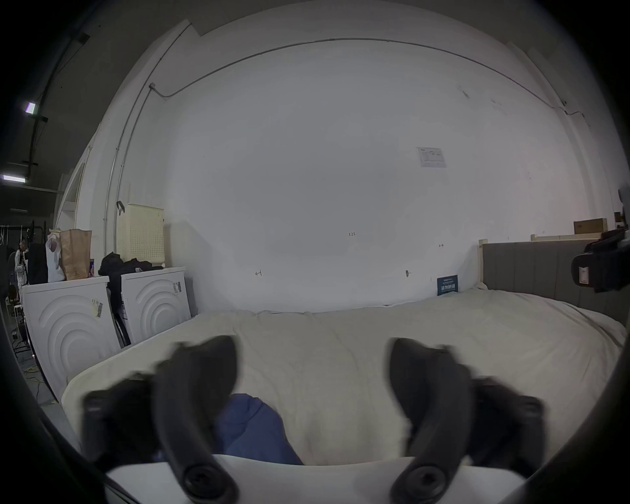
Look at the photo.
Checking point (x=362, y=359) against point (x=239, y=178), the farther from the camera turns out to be point (x=239, y=178).
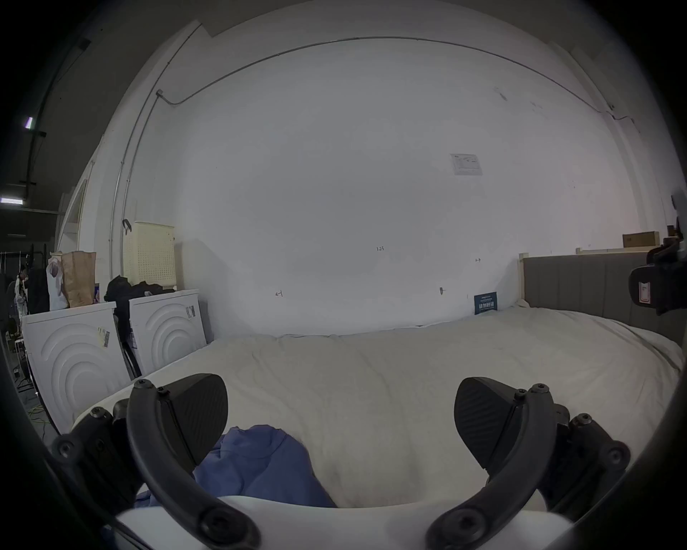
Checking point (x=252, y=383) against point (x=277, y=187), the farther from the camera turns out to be point (x=277, y=187).
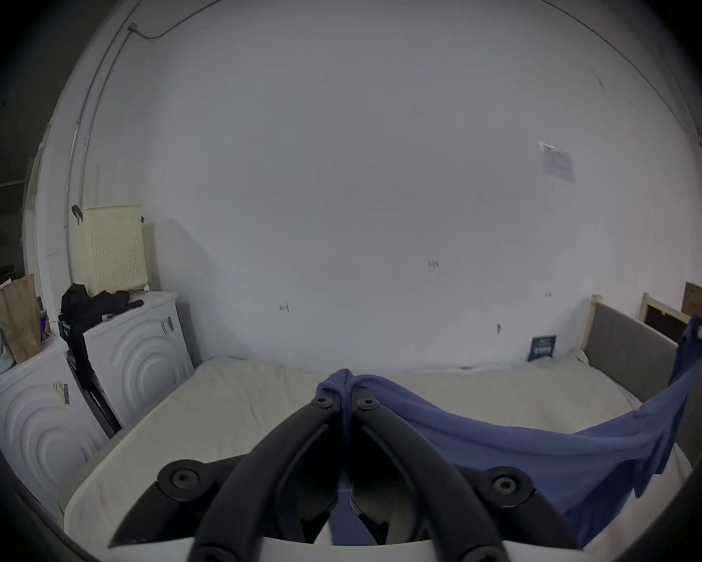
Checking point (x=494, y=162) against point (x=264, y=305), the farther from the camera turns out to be point (x=264, y=305).
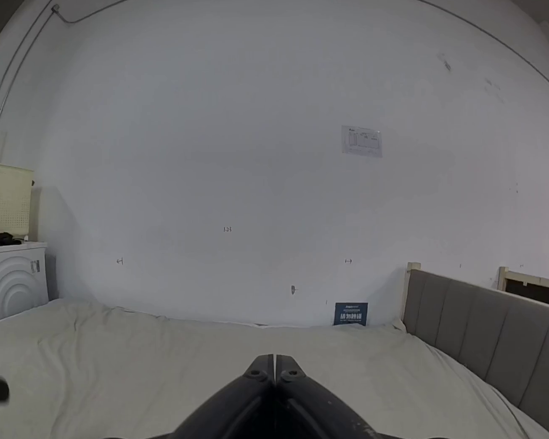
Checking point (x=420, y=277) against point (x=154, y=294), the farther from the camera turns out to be point (x=154, y=294).
